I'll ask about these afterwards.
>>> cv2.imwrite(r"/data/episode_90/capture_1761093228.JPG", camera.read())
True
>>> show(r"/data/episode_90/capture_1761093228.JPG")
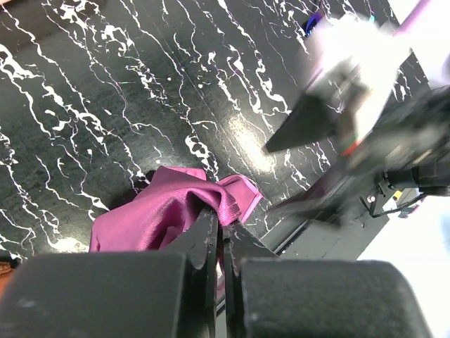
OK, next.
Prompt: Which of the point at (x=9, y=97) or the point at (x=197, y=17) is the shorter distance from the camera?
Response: The point at (x=9, y=97).

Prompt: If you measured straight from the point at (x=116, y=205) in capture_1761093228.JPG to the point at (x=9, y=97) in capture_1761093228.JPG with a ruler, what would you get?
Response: 18.4 cm.

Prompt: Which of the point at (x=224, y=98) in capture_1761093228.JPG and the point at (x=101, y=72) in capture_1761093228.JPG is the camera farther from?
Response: The point at (x=224, y=98) in capture_1761093228.JPG.

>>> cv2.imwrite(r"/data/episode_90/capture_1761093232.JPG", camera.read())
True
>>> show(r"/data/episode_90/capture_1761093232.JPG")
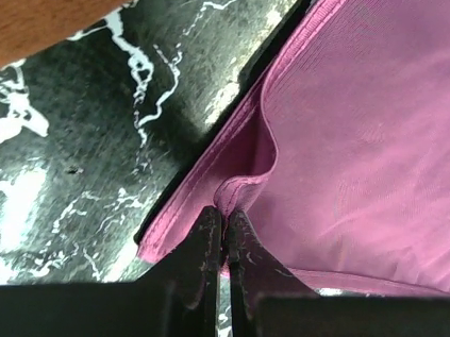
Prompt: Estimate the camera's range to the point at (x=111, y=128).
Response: 12.4 cm.

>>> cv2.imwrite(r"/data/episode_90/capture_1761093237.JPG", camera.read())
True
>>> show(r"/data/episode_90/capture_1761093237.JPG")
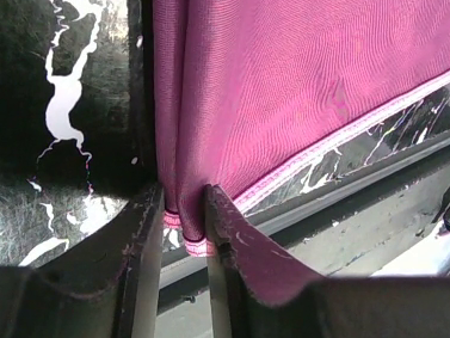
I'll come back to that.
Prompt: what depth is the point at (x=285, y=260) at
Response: 8.7 cm.

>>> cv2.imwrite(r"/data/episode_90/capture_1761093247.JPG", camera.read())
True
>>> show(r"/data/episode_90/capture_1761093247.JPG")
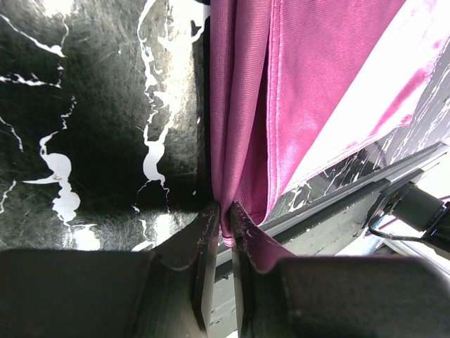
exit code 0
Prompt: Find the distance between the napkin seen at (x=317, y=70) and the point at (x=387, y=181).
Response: 34.8 cm.

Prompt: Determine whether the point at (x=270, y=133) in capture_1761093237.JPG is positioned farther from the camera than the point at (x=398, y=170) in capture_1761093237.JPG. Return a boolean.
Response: False

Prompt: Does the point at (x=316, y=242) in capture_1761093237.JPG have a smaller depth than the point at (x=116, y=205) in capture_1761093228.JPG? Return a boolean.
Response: True

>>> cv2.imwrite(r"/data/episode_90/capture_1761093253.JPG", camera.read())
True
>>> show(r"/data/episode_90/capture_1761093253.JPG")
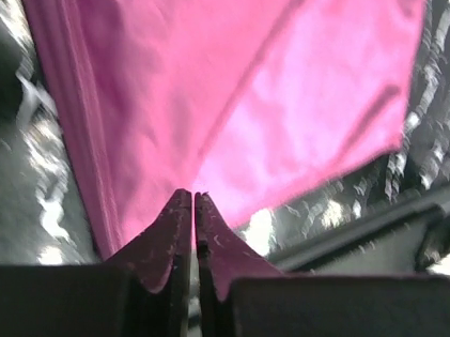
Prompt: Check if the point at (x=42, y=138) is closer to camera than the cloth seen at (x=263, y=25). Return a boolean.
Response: True

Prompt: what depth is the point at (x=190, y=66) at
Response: 18.9 cm.

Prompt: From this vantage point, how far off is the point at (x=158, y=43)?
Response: 17.4 cm.

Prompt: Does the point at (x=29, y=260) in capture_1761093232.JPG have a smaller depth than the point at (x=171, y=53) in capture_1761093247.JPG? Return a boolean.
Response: False

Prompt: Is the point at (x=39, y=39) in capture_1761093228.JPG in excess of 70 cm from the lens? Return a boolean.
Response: False

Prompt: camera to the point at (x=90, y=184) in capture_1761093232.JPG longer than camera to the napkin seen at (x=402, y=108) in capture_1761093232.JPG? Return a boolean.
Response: False

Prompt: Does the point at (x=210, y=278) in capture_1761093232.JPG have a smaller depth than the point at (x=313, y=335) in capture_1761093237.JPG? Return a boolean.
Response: False

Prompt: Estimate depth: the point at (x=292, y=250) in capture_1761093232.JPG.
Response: 19.5 cm.

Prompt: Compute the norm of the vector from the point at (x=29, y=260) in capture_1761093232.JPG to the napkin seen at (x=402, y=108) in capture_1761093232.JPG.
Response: 15.0 cm.

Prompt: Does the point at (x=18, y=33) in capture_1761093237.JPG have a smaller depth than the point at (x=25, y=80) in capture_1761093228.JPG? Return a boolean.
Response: True

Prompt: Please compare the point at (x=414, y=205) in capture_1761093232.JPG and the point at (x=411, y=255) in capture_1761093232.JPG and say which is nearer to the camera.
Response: The point at (x=414, y=205) in capture_1761093232.JPG.

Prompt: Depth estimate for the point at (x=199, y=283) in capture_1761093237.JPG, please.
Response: 22.7 cm.

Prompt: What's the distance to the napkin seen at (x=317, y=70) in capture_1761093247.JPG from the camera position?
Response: 13.8 cm.

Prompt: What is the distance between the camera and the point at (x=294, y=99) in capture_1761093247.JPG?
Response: 13.9 cm.

